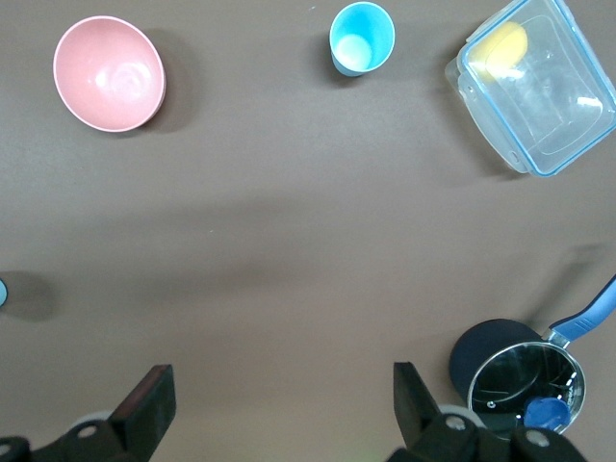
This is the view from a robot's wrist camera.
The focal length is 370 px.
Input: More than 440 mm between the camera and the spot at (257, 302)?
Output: yes
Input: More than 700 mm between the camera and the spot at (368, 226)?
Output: no
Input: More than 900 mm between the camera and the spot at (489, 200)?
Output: no
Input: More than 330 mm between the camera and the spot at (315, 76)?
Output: yes
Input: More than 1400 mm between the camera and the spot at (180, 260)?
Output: no
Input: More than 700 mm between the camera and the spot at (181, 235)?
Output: no
